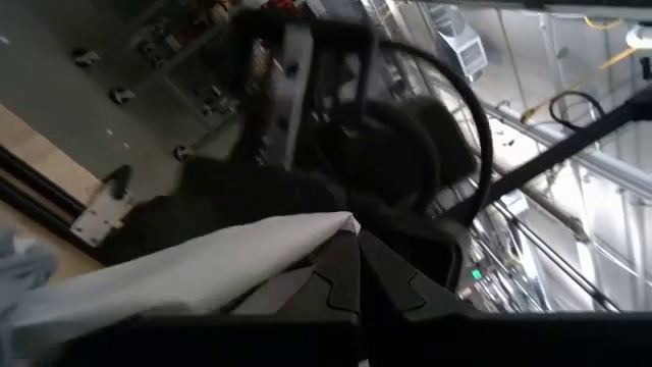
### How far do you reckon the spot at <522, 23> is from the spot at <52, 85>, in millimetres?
3587 mm

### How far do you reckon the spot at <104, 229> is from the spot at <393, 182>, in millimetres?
645 mm

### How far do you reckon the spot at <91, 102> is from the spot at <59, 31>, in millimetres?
564 mm

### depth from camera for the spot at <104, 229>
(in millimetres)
625 mm

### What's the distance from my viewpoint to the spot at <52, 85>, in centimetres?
182.6 cm

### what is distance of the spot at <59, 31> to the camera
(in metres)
2.117 m

